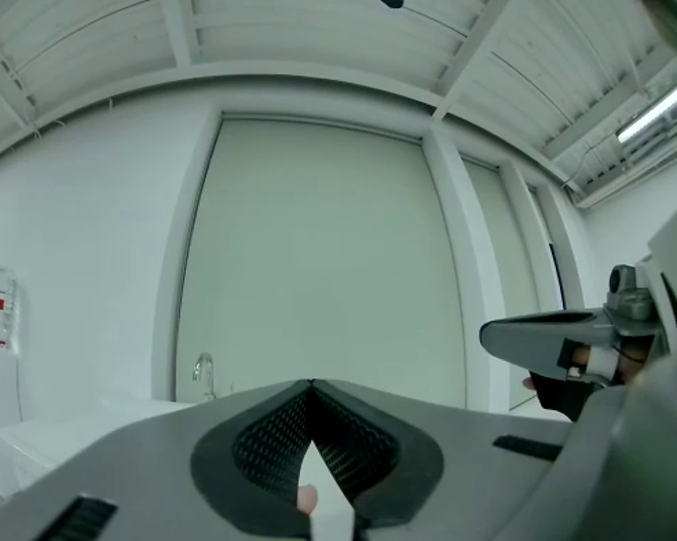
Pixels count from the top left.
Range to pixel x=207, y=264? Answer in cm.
83.3 cm

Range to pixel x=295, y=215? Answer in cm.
101.9 cm

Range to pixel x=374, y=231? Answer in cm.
112.0 cm

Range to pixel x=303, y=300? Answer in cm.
90.6 cm

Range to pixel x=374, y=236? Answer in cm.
111.2 cm

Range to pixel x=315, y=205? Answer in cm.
106.9 cm

